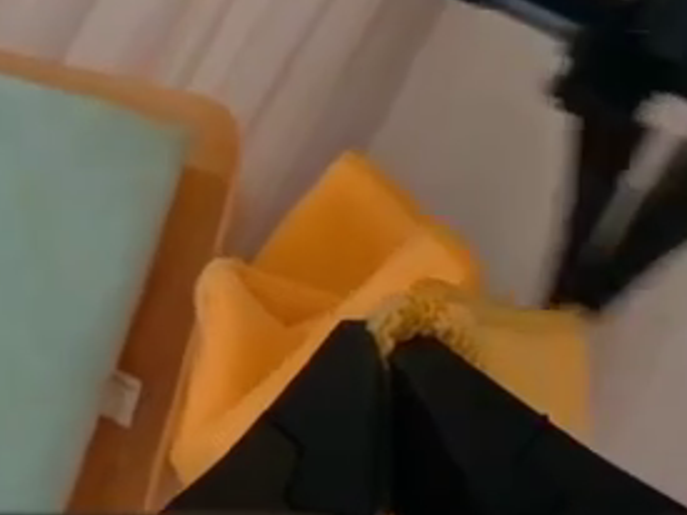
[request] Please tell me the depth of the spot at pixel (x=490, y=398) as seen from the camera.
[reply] 3.2 inches
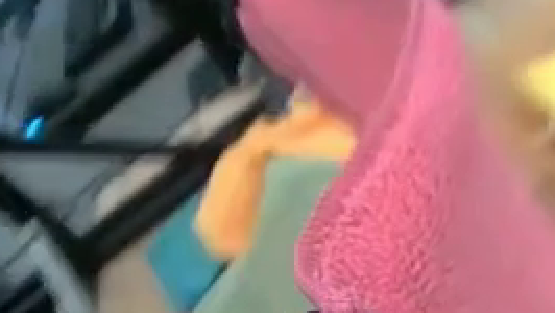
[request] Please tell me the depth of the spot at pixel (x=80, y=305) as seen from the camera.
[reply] 30.4 inches
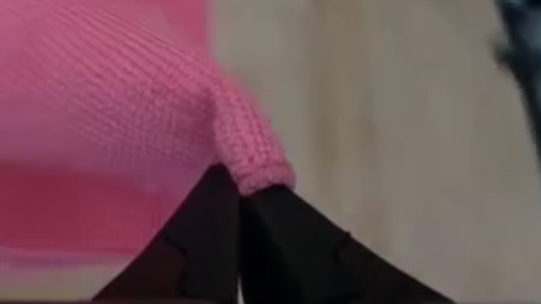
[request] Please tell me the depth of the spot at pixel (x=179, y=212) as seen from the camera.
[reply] 3.2 inches
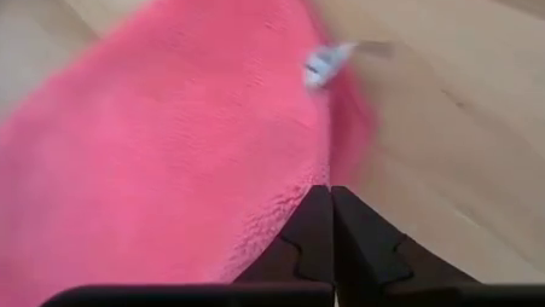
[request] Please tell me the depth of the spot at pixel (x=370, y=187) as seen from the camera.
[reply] 6.6 inches
